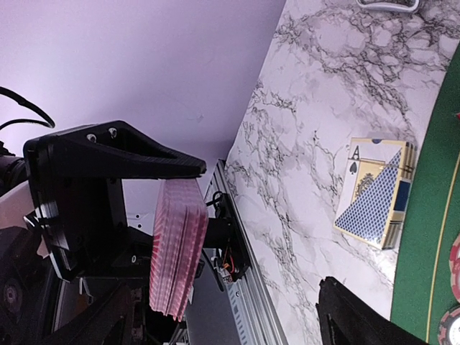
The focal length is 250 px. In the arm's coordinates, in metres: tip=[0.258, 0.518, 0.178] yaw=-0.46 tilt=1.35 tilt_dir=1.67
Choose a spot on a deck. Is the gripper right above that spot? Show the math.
Deck: at (174, 248)
Going straight down, the gripper lands at: (411, 272)
Gap right in the image ≈ 0.005 m (as if seen from straight overhead; perspective puts the point's pixel left of the landing spot)
Gap up in the image ≈ 0.018 m
Image right, in the arm's axes = (cos(yaw), sin(yaw)) = (cos(-0.46), sin(-0.46)) = (0.896, -0.444)
Image up, in the arm's axes = (-sin(yaw), cos(yaw)) = (0.444, 0.896)
Move = gap right × image right + gap up × image up = 0.005 × (0.896, -0.444) + 0.018 × (0.444, 0.896) = (0.012, 0.014) m
Goal = tip + move = (0.258, 0.518) + (0.012, 0.014) = (0.270, 0.532) m
Distance to move = √(0.012² + 0.014²) = 0.018 m
Lined up (within 0.02 m)? 0.018 < 0.02, so yes
